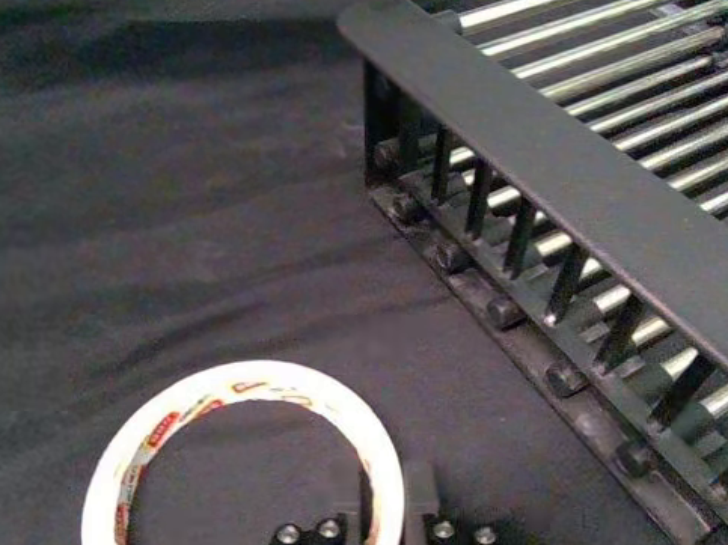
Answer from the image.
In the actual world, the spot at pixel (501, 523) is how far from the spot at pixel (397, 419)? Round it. ~5cm
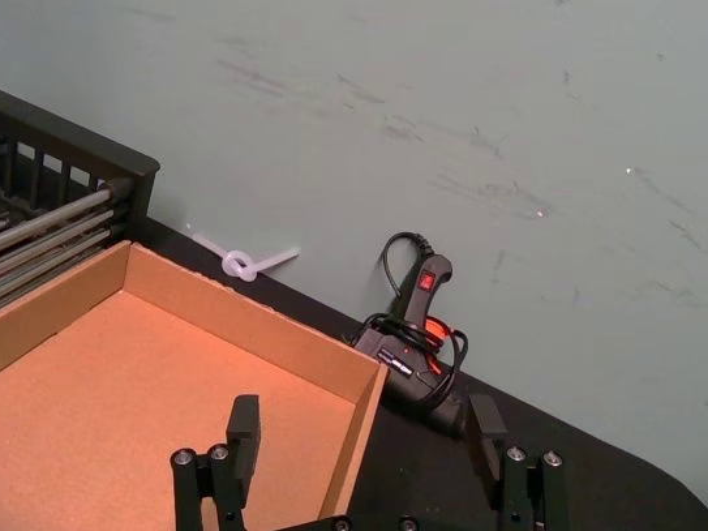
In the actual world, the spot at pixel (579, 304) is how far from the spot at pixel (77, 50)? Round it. ~46cm
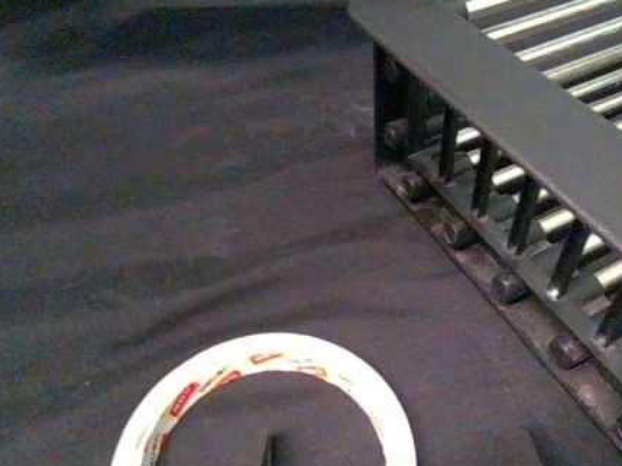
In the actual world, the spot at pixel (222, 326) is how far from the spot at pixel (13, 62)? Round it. ~26cm
